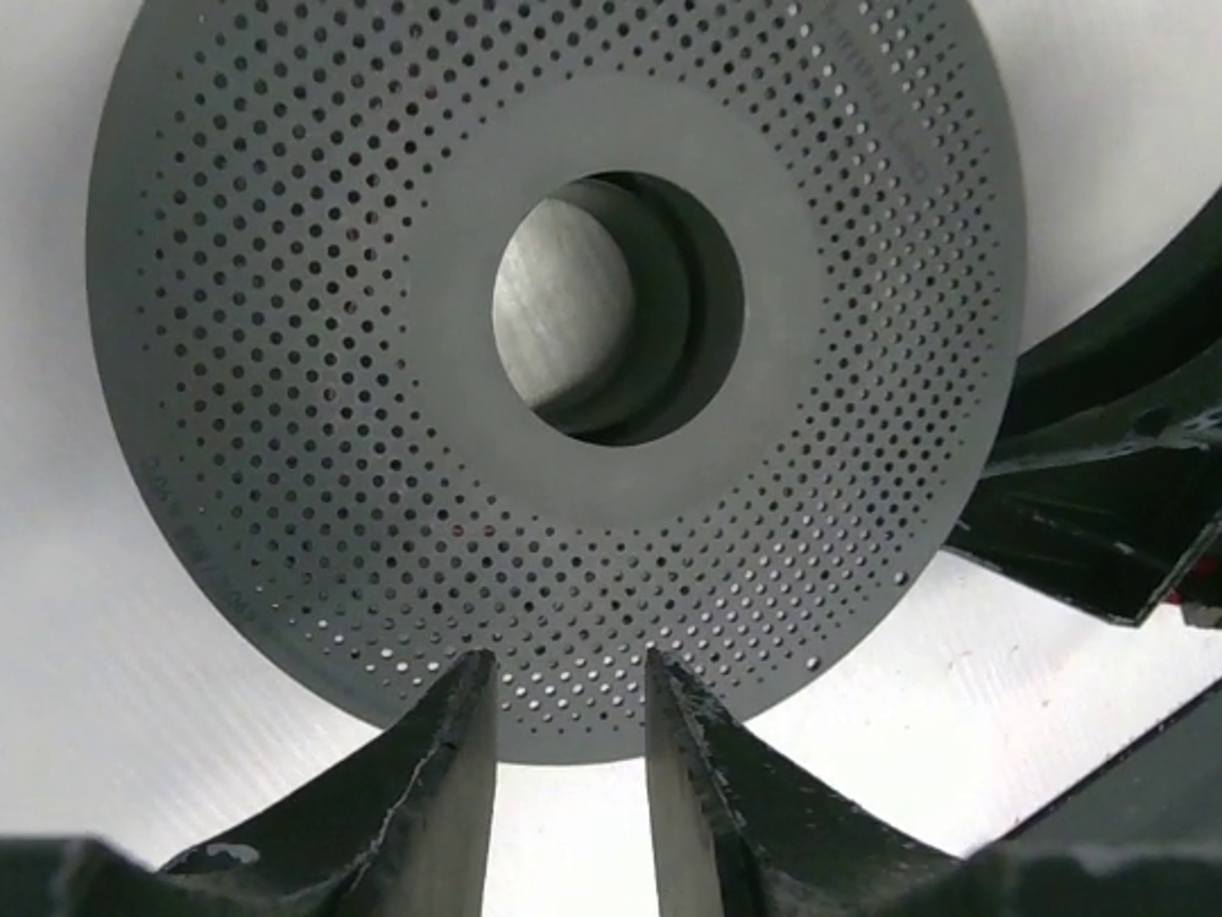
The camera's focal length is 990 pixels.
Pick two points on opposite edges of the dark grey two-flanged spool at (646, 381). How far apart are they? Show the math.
Actual size ≈ 19.2 cm
Edge pixels: (102, 381), (1008, 381)
Apparent size = 1008 - 102 = 906 px
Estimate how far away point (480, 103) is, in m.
0.18
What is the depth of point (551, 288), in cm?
25.6
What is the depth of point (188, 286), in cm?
16.7
